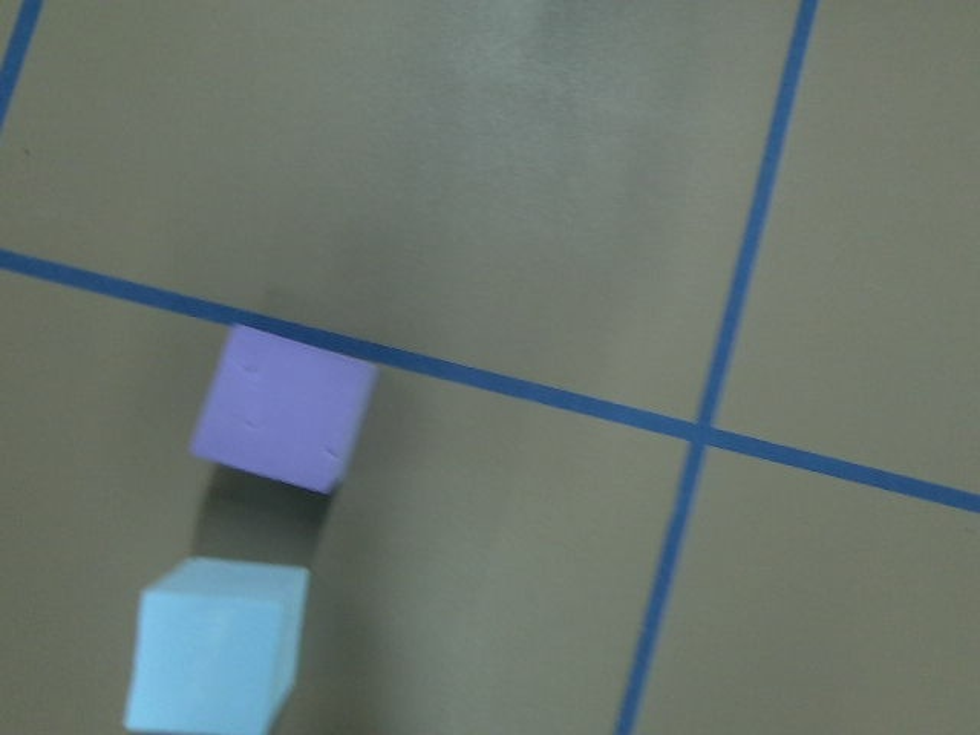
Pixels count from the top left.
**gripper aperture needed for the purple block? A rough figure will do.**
0.07 m

